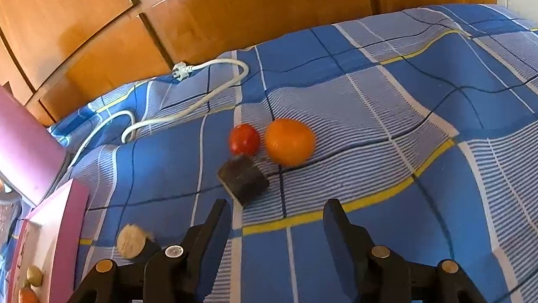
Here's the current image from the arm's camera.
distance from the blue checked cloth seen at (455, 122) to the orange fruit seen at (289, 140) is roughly 12.7 cm
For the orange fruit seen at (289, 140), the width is 3.9 cm.
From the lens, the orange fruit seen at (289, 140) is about 18.1 cm away.
